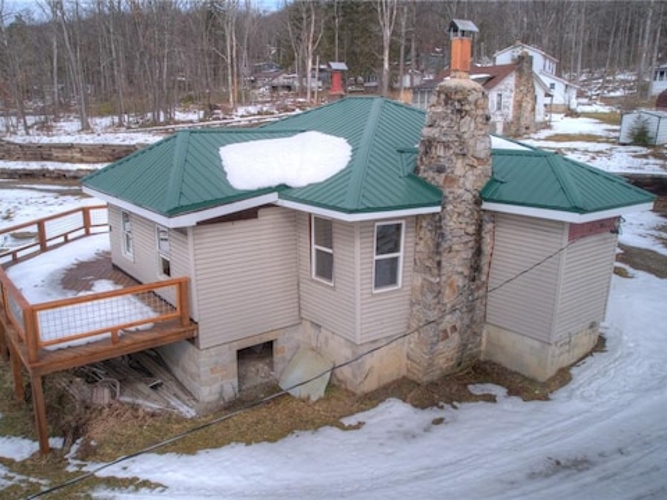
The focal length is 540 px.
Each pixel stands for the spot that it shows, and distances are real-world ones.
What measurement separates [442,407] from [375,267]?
2823 mm

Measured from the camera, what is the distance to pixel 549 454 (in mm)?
8368

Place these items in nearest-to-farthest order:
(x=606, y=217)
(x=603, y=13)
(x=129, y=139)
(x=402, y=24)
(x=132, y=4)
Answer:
(x=606, y=217) → (x=129, y=139) → (x=132, y=4) → (x=402, y=24) → (x=603, y=13)

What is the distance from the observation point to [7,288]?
30.7ft

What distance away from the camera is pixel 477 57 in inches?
2675

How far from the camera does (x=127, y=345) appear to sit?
362 inches

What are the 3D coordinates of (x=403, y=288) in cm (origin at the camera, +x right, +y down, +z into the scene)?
(133, 73, 1035)

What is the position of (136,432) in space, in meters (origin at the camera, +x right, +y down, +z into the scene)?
(-3.35, 3.11, 9.18)

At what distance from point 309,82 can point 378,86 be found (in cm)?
930

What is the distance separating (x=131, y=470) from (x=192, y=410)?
2.01 metres

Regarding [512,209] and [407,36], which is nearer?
[512,209]

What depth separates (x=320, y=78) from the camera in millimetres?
69732

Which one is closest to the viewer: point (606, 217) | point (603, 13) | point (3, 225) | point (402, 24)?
point (606, 217)

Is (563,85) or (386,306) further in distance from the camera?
(563,85)

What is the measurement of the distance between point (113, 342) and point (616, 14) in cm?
8146

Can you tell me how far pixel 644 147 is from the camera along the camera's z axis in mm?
31501

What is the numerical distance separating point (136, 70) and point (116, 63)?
3957mm

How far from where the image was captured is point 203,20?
5344 cm

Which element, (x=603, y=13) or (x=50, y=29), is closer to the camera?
(x=50, y=29)

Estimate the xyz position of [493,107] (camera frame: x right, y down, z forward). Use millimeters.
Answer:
(11073, -9833, 37801)

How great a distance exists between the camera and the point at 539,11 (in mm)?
68814

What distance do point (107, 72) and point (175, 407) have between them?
45561 mm

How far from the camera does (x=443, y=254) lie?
1001 cm
